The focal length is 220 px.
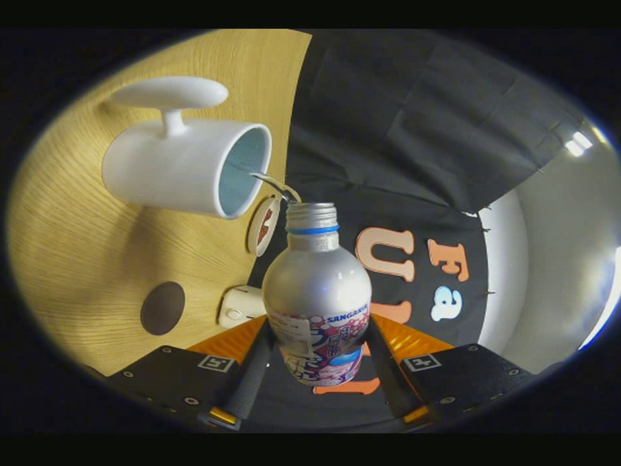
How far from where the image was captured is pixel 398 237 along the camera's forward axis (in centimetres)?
91.6

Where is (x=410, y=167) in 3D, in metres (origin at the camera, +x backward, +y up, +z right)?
(-0.839, 0.334, 0.437)

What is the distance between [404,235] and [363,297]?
0.904 m

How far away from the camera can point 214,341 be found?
0.099m

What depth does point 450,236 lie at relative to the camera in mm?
947

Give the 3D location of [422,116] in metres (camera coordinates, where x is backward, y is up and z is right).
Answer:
(-0.598, 0.490, 0.401)

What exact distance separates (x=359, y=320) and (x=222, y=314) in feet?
1.394

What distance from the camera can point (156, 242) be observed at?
19.4 cm

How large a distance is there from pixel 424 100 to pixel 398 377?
0.838 meters

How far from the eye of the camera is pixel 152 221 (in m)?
0.180

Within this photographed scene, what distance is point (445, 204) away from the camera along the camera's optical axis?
3.259 ft

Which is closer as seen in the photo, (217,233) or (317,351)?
(317,351)

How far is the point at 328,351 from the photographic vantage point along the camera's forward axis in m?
0.108

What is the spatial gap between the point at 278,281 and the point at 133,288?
18.1 centimetres

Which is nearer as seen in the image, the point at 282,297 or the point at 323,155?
the point at 282,297

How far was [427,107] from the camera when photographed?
55.3cm

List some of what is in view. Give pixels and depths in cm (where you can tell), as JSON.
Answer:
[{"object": "bottle", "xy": [316, 297], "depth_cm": 10.0}, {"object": "white cup", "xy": [176, 166]}, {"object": "counter", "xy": [77, 257]}]

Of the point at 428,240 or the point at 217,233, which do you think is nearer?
the point at 217,233
